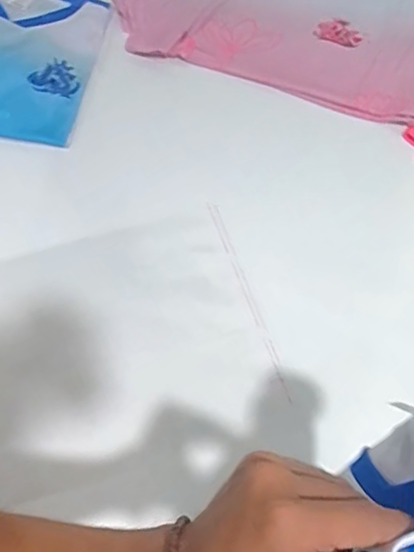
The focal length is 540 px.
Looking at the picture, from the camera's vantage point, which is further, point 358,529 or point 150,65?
point 150,65

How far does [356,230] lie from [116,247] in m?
0.357

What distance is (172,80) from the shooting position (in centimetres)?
86.3

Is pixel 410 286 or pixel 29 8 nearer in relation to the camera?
pixel 410 286

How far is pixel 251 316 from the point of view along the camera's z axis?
669 millimetres

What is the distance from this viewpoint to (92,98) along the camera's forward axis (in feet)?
2.744

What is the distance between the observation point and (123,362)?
2.103 ft

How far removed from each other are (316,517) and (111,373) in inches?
16.27

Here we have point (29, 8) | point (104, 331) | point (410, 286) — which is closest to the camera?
point (104, 331)

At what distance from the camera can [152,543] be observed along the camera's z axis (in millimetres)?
308

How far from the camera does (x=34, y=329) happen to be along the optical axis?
65.6cm

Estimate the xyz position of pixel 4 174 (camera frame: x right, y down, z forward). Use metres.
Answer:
(-0.290, -0.145, 0.779)

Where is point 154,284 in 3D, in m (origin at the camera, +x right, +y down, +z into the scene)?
(-0.066, 0.010, 0.683)

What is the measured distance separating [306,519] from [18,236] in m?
0.638

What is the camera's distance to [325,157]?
0.813m

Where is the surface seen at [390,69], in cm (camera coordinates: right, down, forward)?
(29.2, -32.8, 84.8)

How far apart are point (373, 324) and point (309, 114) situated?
13.01 inches

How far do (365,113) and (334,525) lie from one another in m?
0.695

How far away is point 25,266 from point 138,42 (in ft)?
1.411

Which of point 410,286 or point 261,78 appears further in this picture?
point 261,78

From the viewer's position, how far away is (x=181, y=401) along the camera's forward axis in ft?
2.037

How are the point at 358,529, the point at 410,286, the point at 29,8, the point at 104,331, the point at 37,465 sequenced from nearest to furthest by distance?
1. the point at 358,529
2. the point at 37,465
3. the point at 104,331
4. the point at 410,286
5. the point at 29,8

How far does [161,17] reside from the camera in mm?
893
